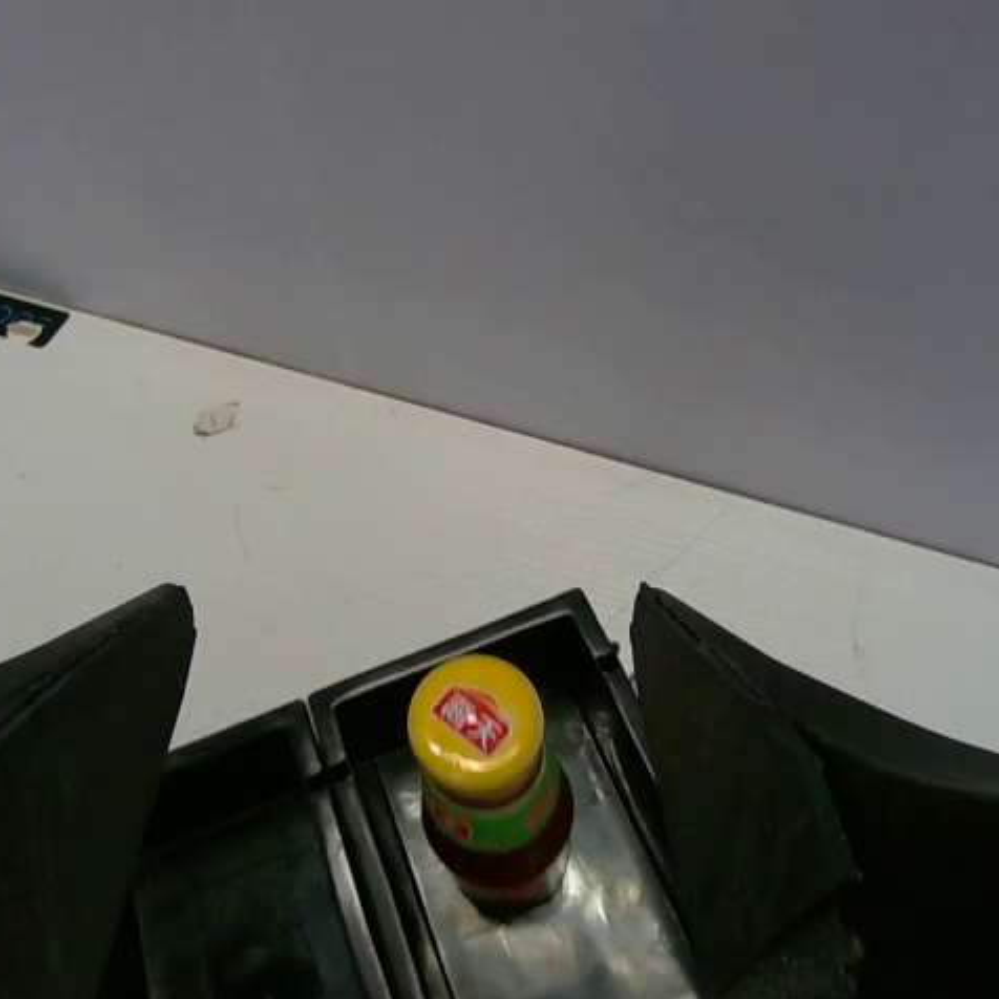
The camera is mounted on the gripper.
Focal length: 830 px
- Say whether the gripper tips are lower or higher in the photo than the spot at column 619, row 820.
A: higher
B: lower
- A
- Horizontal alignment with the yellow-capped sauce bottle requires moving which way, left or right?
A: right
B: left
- A
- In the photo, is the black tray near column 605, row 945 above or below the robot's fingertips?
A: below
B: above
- A
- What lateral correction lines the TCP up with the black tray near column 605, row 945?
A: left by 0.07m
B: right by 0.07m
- B
